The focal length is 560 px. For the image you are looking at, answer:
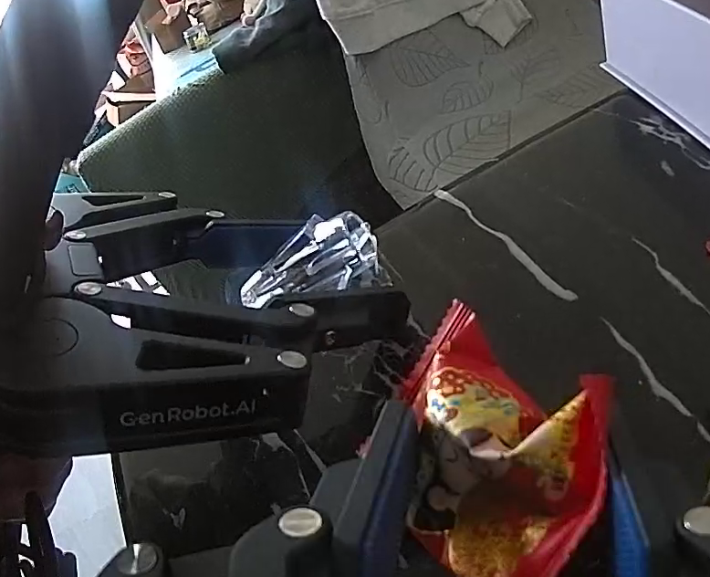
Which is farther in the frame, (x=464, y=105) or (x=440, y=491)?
(x=464, y=105)

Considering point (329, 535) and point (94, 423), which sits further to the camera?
point (94, 423)

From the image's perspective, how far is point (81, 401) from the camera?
108mm

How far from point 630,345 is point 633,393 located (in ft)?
0.057

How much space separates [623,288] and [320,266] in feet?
0.370

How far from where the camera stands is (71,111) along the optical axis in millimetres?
99

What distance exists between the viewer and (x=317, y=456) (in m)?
0.180

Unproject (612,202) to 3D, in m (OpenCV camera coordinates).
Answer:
(0.099, -0.034, 0.199)

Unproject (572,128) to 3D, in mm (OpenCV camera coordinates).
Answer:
(99, -75, 238)

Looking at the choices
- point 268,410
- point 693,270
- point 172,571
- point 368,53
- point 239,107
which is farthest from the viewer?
point 239,107

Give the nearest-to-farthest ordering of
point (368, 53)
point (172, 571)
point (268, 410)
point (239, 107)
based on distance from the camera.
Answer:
point (172, 571)
point (268, 410)
point (368, 53)
point (239, 107)

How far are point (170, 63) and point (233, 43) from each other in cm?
108.8

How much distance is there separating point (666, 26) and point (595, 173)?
71 millimetres

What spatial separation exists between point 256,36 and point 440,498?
0.847 m

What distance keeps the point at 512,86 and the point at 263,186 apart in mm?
434

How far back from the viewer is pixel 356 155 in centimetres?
95.9

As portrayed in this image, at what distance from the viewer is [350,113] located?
34.96 inches

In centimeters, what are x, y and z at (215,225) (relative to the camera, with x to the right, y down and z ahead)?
(-5.4, -2.3, 20.9)

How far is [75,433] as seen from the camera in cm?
11.0

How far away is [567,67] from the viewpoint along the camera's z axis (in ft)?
2.456

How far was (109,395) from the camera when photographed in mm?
111

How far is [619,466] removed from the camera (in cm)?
8.4

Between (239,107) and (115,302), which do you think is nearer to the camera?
(115,302)
